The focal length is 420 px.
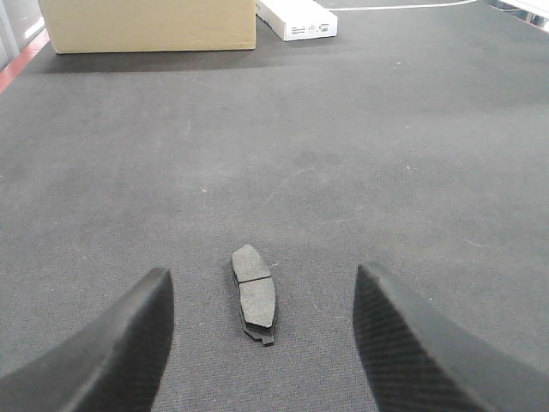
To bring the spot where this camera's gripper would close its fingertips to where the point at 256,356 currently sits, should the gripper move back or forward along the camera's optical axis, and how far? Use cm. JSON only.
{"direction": "forward", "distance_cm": 23.1}

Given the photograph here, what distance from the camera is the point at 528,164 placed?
0.583 meters

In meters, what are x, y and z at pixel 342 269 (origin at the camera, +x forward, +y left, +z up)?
(0.427, -0.079, -0.083)

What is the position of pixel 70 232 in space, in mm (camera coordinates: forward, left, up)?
(474, 215, -50)

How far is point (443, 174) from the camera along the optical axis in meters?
0.564

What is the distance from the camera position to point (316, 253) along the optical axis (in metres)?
0.446

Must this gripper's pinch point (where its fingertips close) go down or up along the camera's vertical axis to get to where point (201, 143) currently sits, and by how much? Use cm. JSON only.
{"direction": "up", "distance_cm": 9.6}

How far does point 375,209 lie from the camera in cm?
50.6

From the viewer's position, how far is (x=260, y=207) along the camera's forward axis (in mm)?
510

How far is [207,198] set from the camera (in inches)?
20.62

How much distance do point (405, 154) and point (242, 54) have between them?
0.501 metres

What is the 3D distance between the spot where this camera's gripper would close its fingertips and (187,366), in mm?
260

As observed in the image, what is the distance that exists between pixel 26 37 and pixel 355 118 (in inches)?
34.10

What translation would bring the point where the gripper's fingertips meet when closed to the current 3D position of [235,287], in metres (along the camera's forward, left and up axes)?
(0.289, 0.028, -0.066)

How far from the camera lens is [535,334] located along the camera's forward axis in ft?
1.205

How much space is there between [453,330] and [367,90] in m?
0.755

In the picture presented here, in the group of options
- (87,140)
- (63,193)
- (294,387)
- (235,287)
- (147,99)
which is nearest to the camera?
(294,387)

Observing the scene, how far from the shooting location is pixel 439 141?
25.03 inches

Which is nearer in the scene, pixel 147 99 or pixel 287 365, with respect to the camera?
pixel 287 365

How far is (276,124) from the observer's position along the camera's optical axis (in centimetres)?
68.4

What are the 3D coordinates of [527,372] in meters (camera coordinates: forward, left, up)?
(0.069, -0.043, -0.030)

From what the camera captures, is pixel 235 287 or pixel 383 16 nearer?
pixel 235 287

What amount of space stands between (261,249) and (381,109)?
39.6 centimetres

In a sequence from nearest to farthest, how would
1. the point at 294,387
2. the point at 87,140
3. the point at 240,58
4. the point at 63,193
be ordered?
the point at 294,387 → the point at 63,193 → the point at 87,140 → the point at 240,58

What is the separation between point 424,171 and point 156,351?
0.530m

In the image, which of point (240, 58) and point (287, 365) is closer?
point (287, 365)

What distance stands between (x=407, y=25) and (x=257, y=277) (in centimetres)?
98.7
